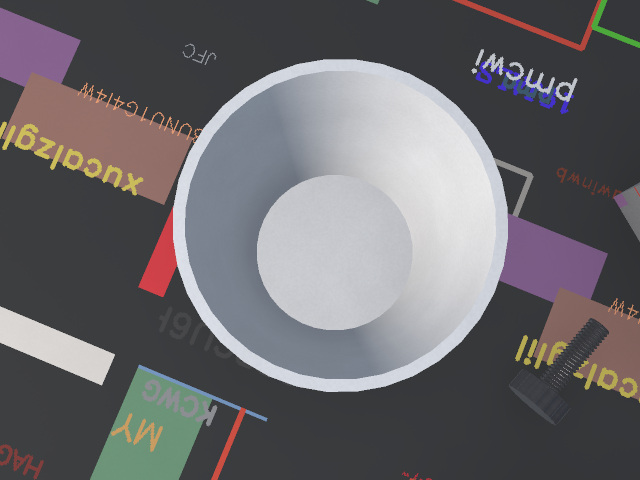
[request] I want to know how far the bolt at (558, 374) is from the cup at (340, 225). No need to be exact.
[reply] Just about 8 cm.
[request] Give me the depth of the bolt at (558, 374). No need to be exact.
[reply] Depth: 29 cm.
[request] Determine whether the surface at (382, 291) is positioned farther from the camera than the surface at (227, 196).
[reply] yes
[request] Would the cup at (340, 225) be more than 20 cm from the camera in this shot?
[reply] yes
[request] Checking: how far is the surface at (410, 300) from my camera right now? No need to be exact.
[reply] Approximately 29 cm.
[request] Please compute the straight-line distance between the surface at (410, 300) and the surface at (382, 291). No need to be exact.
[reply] They're about 2 cm apart.
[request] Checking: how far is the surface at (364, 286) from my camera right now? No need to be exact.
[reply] Depth: 30 cm.
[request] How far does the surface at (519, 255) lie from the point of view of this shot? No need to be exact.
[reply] Approximately 31 cm.
